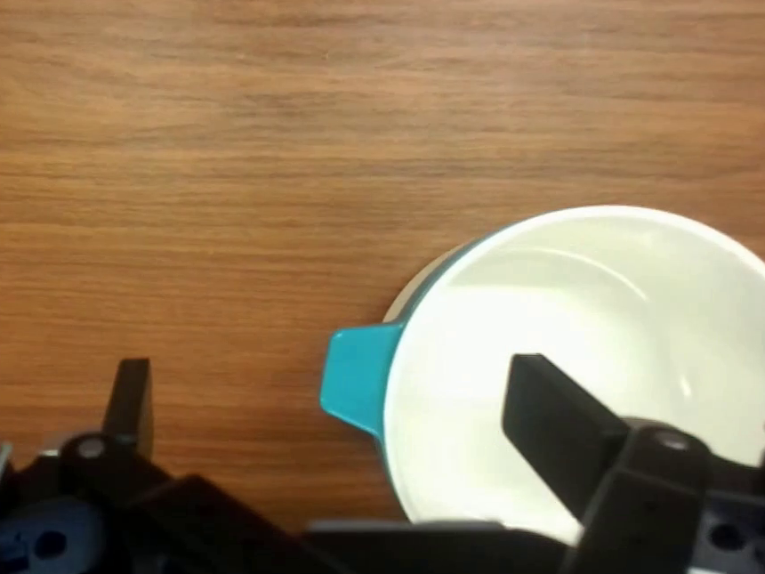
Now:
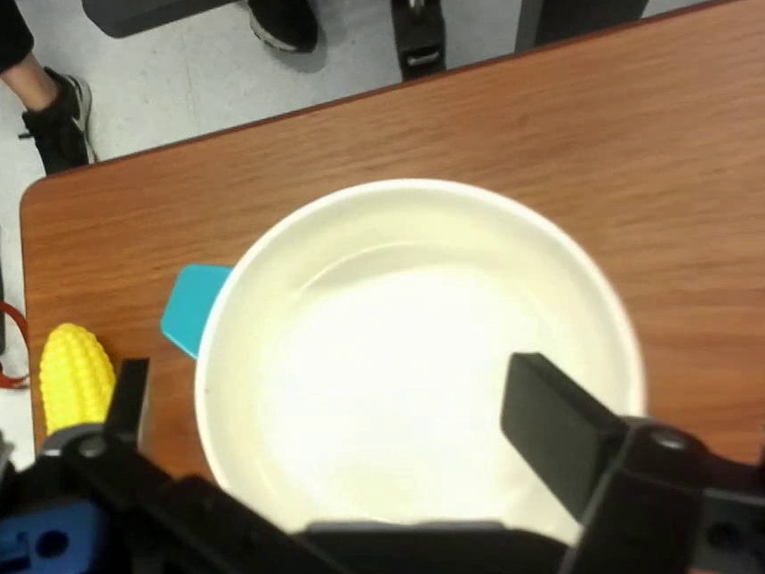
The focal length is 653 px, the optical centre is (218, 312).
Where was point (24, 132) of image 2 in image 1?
out of view
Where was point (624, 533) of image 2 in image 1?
on the gripper
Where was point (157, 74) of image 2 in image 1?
out of view
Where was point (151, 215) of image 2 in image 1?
out of view
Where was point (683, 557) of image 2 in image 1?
on the gripper
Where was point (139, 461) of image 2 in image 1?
on the gripper
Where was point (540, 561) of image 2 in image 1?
on the gripper
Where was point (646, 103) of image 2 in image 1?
out of view
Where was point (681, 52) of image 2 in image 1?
out of view
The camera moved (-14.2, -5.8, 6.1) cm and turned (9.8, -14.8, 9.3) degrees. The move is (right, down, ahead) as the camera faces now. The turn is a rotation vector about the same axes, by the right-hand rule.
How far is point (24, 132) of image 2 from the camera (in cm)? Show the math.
Same point in image 1: out of view, so can't triangulate
Estimated depth ~ 122.5 cm
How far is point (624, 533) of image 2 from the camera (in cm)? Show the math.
Same point in image 1: it moves with the camera, so can't triangulate
Estimated depth ~ 8.5 cm
